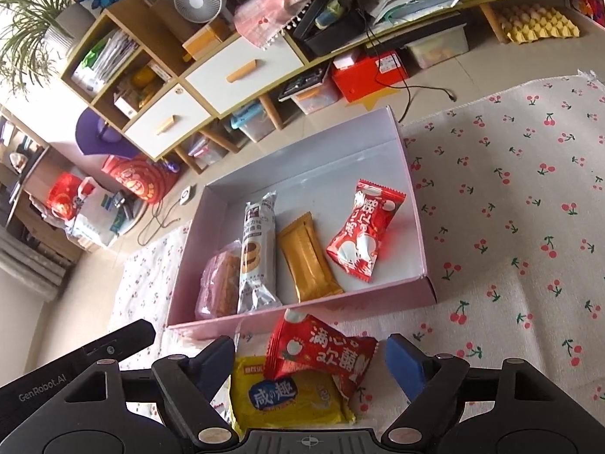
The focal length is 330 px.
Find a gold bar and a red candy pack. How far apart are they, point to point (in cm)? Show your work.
Gold bar: at (308, 263), depth ≈ 27.9 cm
Red candy pack: at (364, 233), depth ≈ 25.2 cm
Difference in the image plane ≈ 5.0 cm
Depth difference = 27.9 - 25.2 = 2.7 cm
Straight-line distance = √(difference in the image plane² + depth difference²) = √(5.0² + 2.7²) = 5.7 cm
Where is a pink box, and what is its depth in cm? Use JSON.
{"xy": [310, 167], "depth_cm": 35.9}
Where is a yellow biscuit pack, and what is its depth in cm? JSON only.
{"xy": [288, 398], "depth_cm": 20.5}
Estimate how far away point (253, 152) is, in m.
1.16
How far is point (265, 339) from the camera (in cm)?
27.8
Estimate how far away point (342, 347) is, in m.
0.20
